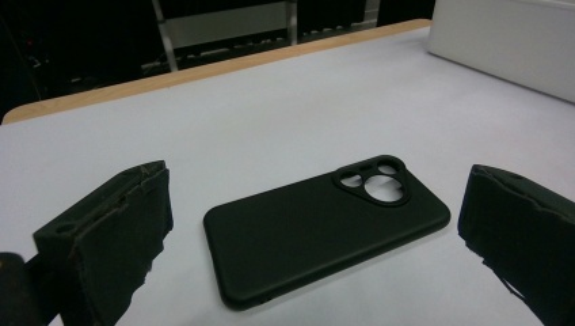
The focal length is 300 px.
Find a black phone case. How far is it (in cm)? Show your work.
Location: (319, 231)
Opposite edges: (213, 263), (429, 191)
Span in the image = √((429 − 213)² + (263 − 191)²) = 228 px
Actual span ≈ 16.1 cm
Depth = focal length × actual span / span in the image = 300 × 16.1 / 228 = 21.2 cm
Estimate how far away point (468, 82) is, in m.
0.380
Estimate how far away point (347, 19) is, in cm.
253.9
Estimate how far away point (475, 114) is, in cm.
32.0
